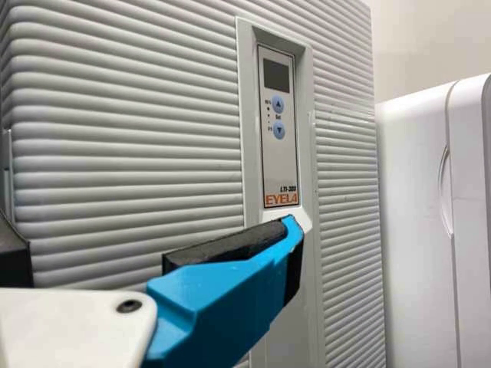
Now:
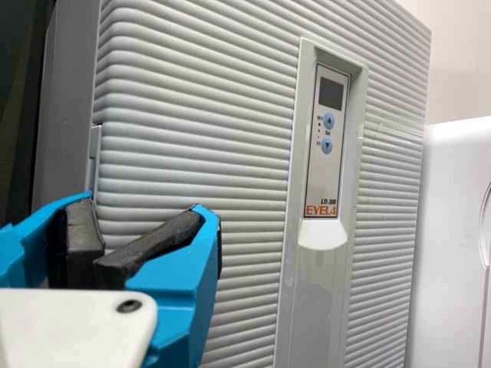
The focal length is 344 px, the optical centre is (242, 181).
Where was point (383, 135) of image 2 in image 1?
[336, 115]
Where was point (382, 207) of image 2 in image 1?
[343, 189]
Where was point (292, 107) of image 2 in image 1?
[236, 92]
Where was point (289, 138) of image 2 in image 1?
[237, 125]
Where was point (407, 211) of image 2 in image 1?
[369, 191]
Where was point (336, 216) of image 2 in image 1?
[298, 203]
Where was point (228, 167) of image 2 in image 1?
[172, 162]
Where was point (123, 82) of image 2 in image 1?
[30, 77]
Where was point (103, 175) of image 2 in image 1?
[20, 186]
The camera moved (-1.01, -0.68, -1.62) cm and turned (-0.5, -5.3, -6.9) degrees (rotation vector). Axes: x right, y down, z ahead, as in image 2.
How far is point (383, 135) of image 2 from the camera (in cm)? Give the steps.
Same point in image 1: (336, 115)
Lens distortion: small
Corrected for the turn = (336, 115) rotated by (0.5, 5.3, 6.9) degrees = (379, 124)
Disparity in y = 124 - 135 = -11 px
Pixels from centre = 124 - 181 = -57 px
Depth = (focal length * move down - pixels from centre * move ahead) / disparity = (344 * (-0.68) - (-57) * (-1.62)) / (-11) = (-233.92 - 92.34) / (-11) = -326.26 / (-11) = 29.7 cm
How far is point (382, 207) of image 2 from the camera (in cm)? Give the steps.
Same point in image 1: (343, 189)
Lens distortion: small
Corrected for the turn = (343, 189) rotated by (0.5, 5.3, 6.9) degrees = (377, 201)
Disparity in y = 201 - 207 = -6 px, too small to triangulate
Depth by eye ~ 30.4 cm
